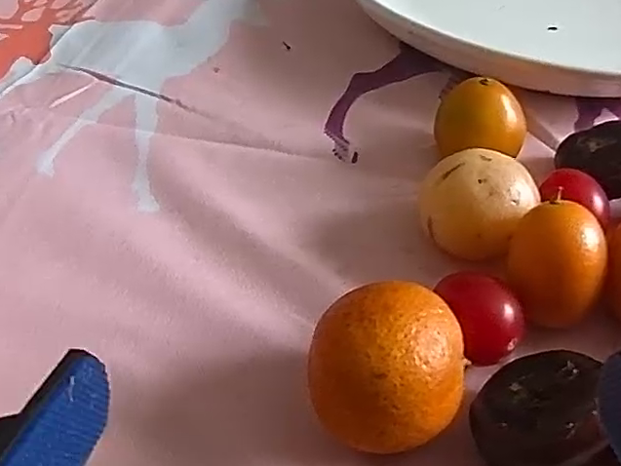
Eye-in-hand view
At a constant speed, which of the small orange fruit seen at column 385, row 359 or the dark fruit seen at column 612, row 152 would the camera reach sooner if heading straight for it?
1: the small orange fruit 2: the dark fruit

1

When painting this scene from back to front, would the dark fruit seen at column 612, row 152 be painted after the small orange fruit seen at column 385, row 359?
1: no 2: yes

1

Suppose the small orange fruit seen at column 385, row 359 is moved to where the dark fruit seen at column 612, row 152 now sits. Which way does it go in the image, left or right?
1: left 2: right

2

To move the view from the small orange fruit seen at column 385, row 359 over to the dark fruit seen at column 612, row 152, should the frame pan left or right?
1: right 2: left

1

